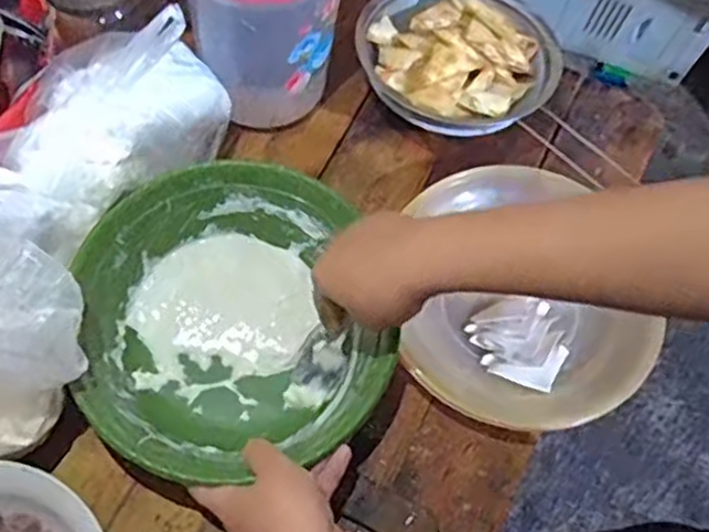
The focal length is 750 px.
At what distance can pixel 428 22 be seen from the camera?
0.655 metres

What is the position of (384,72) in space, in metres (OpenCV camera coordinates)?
(0.024, -0.166, 0.641)

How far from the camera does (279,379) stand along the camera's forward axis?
1.965 feet

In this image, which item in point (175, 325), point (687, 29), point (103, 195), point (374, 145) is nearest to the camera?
point (103, 195)

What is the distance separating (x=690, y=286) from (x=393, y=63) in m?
0.356

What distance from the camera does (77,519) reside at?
49.7 cm

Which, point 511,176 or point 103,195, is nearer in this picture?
point 103,195

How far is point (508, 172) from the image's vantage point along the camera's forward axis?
2.086ft

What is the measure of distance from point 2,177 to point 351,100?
0.327 meters

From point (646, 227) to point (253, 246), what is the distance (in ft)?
1.135

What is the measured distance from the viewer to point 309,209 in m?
0.594

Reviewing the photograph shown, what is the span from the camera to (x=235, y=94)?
64.0 cm

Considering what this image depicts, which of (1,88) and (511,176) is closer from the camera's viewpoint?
(1,88)

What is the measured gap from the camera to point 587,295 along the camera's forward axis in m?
0.406

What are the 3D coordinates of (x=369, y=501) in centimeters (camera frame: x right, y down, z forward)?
(1.0, 17.2, 55.3)

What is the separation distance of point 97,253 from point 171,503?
7.81 inches

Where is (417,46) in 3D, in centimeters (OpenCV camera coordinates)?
(5.3, -19.0, 65.1)

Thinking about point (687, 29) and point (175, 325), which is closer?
point (175, 325)

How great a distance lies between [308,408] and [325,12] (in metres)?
0.305

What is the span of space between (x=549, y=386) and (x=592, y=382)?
0.108 ft

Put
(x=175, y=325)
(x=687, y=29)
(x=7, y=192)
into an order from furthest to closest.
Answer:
(x=687, y=29)
(x=175, y=325)
(x=7, y=192)

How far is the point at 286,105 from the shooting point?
654 millimetres

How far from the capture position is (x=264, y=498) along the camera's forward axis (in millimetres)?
460
